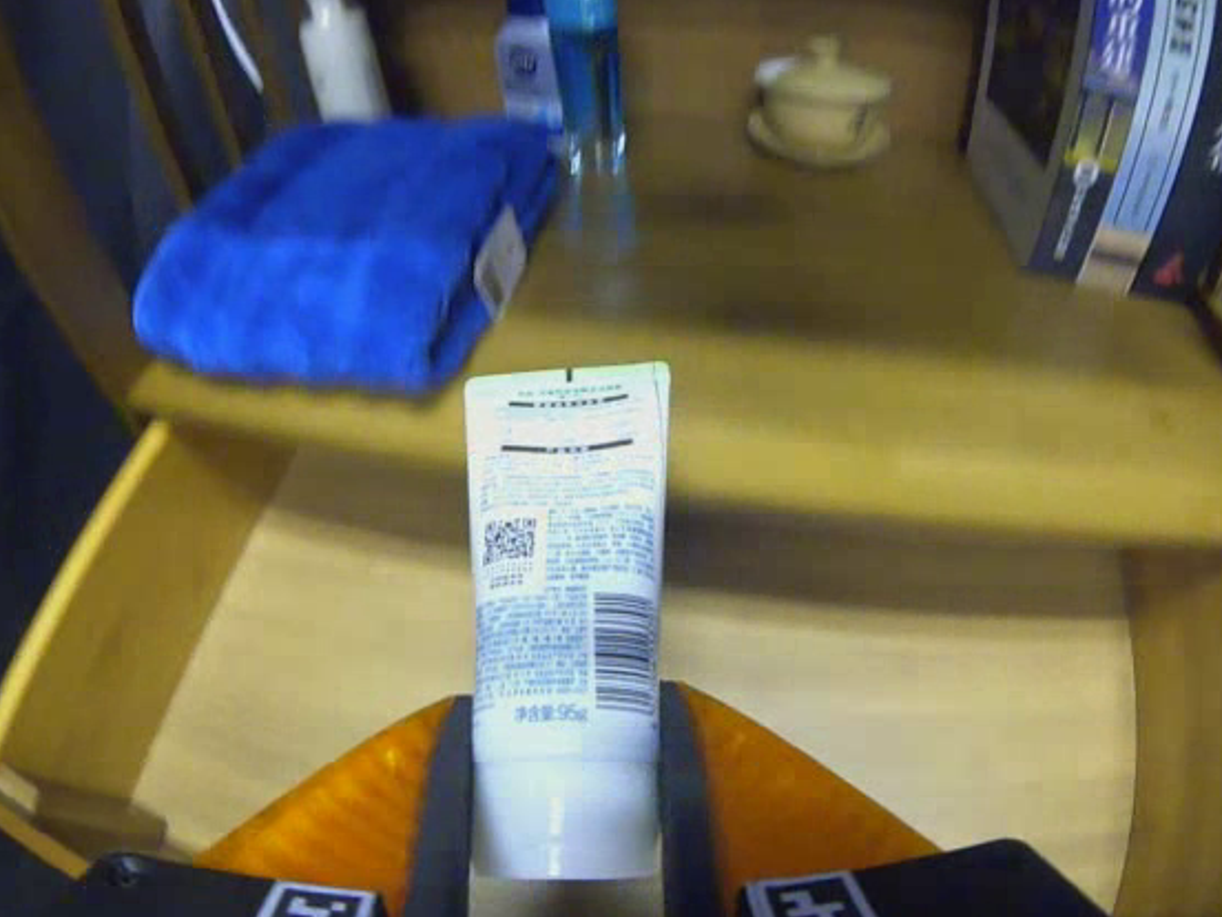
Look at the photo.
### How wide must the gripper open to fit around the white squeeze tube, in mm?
About 35 mm.

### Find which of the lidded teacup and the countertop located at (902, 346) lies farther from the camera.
The lidded teacup.

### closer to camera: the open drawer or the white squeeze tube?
The white squeeze tube.

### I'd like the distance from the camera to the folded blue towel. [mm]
About 284 mm.

